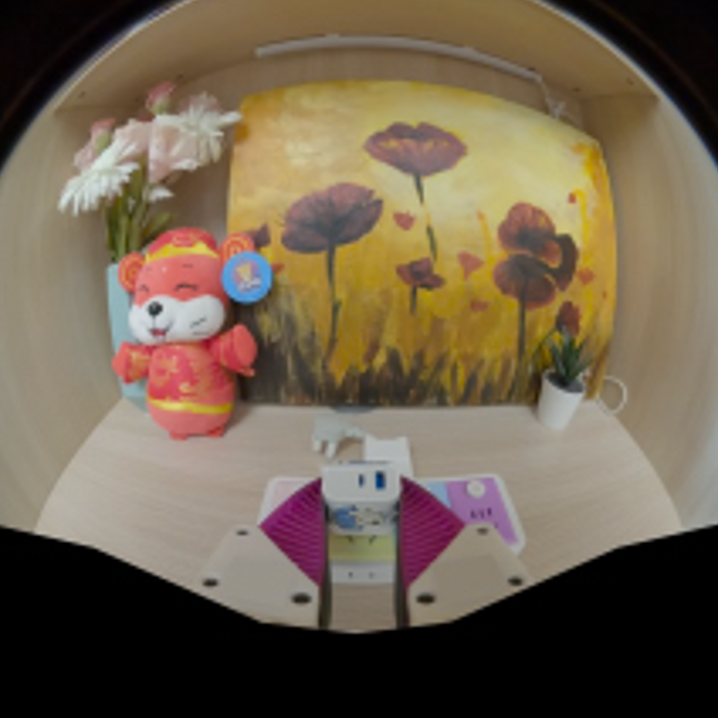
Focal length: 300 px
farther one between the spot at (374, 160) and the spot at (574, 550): spot at (374, 160)
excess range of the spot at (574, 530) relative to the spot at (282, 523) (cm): 6.8
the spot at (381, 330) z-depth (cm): 31.0
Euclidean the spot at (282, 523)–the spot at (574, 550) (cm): 23.8
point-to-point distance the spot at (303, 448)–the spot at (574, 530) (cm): 28.0
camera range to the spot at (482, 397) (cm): 33.0
